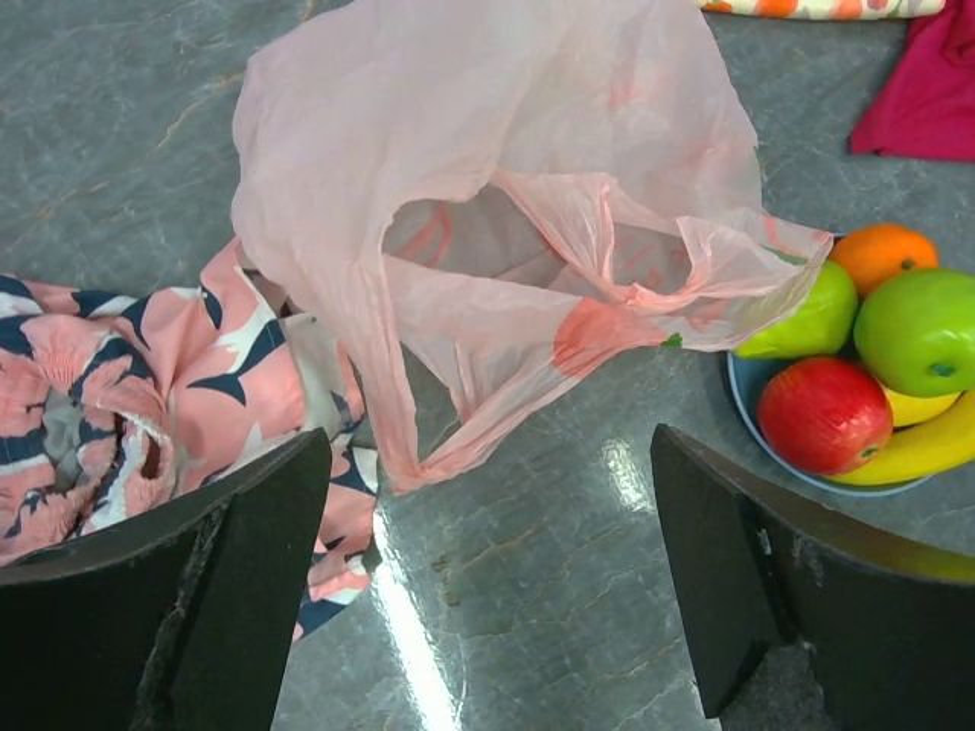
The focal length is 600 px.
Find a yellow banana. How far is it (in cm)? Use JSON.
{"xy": [930, 448], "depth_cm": 41.5}
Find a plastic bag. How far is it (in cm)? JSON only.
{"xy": [509, 189], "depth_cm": 39.9}
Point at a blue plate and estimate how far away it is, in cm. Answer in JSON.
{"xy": [750, 373], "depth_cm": 44.2}
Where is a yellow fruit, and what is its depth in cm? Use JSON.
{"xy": [911, 410], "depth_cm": 41.8}
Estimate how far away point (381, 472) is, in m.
0.43
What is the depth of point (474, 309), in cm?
29.1
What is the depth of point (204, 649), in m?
0.09
